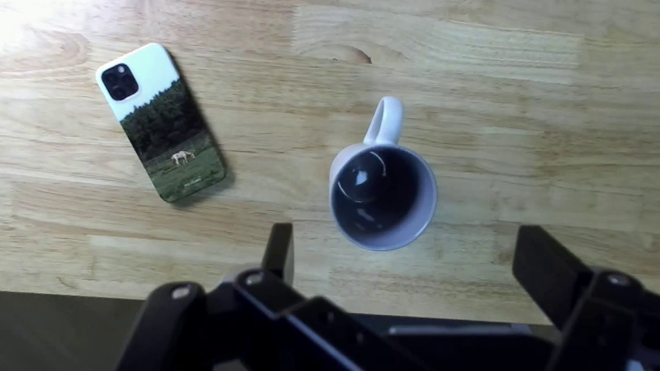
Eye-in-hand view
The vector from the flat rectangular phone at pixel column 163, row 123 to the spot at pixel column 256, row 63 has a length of 111 millimetres.
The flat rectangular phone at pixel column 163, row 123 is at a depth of 414 millimetres.
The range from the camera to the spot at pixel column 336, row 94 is 429 millimetres.
